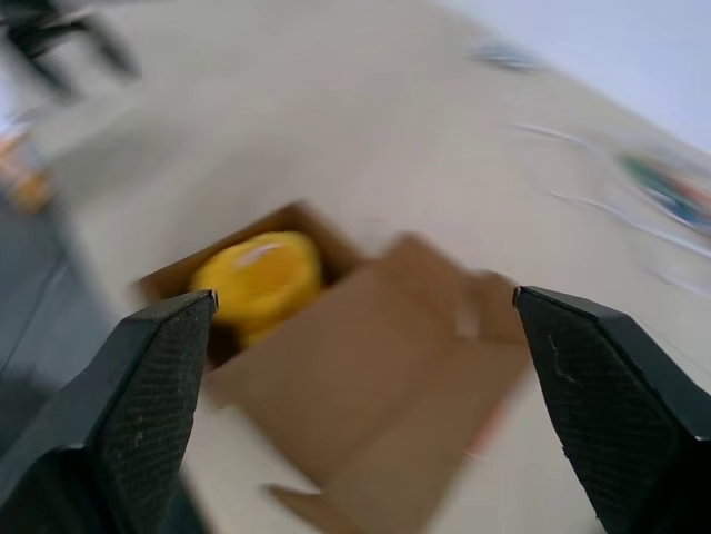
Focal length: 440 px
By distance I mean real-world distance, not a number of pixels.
<question>How long would a straight line from the point at (624, 233) to the point at (650, 448) be? No need to be exact. Write numbers in words.</question>
<answer>five hundred twenty-six millimetres</answer>
<question>Where along the depth axis is the point at (650, 448), counting from the camera? No need to be exact. Write numbers in words.</question>
<answer>sixty millimetres</answer>
<question>Estimate, in the real 3D scene, the distance from the point at (593, 382) to the point at (572, 415). No need to be exact. Write numbers in words.</question>
<answer>ten millimetres</answer>
<question>I want the depth gap: how far behind the point at (583, 393) is the point at (522, 318)? No need to be exact. Write numbers in words.</question>
<answer>twenty-six millimetres</answer>
<question>Compute the depth of the point at (624, 233) in camera coordinates. No need to be exact. Write numbers in words.</question>
<answer>five hundred millimetres</answer>
<question>Depth of the point at (170, 347) from the viewer? No need to be exact. Write numbers in words.</question>
<answer>seventy-seven millimetres</answer>
